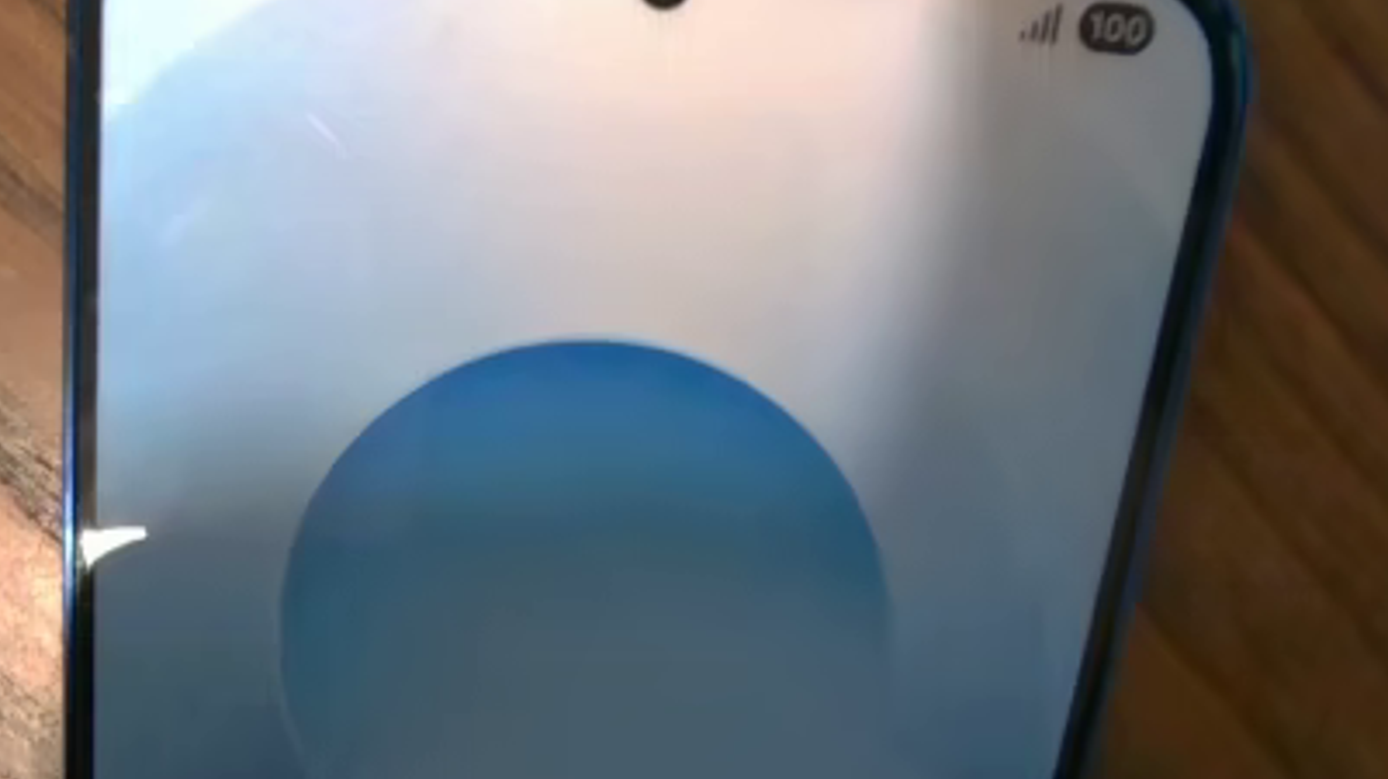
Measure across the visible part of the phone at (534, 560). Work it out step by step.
Real size ≈ 7.5 cm
Edges: (67, 560), (1133, 560)
Apparent size = 1133 - 67 = 1066 px
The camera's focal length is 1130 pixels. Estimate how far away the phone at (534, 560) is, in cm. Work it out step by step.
Depth = focal length × real size / apparent size = 1130 × 7.5 / 1066 = 8.0 cm
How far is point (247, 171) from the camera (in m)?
0.071
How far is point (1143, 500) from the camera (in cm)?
8.0
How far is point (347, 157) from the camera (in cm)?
7.1
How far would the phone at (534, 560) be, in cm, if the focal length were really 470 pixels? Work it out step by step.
Depth = focal length × real size / apparent size = 470 × 7.5 / 1066 = 3.3 cm
